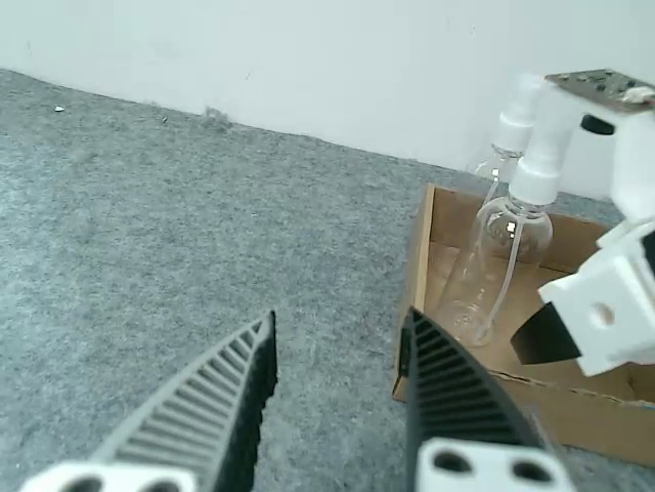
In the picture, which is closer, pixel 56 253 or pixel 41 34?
pixel 56 253

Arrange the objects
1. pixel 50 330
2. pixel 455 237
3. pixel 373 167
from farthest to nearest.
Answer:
1. pixel 373 167
2. pixel 455 237
3. pixel 50 330

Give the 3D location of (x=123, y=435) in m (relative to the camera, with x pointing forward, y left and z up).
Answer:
(0.082, 0.036, -0.033)

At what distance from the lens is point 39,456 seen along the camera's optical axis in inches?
8.64

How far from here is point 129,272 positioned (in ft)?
1.053

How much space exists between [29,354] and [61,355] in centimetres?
1.8

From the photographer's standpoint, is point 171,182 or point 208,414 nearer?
point 208,414

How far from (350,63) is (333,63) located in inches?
0.68

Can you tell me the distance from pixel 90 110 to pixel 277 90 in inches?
8.02

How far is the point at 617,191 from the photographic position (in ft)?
0.571

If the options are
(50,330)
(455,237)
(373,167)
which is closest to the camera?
(50,330)

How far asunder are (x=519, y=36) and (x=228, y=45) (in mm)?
276

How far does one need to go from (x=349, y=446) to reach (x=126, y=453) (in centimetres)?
18.6

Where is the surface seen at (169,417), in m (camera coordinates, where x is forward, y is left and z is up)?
(0.087, 0.029, -0.032)

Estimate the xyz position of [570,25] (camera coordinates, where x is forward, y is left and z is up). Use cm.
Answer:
(39.8, -21.1, 19.1)

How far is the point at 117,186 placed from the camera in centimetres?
39.7

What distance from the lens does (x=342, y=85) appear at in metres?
0.469

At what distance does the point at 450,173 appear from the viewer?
19.27 inches

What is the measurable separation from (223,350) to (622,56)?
453mm

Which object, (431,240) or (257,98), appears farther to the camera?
(257,98)

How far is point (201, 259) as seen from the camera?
1.111 ft

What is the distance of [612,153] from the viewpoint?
18.07 inches

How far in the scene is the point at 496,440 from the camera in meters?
0.080
